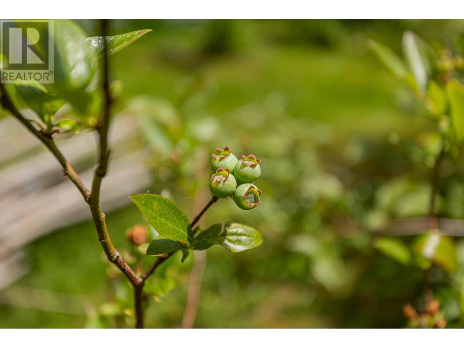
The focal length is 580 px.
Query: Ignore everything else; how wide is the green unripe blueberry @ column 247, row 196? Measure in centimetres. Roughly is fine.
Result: 1 cm
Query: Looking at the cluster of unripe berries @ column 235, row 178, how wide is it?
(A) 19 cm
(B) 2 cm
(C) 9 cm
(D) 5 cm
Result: (B) 2 cm
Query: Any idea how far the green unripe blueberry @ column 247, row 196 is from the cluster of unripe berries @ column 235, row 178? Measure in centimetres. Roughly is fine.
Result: 1 cm
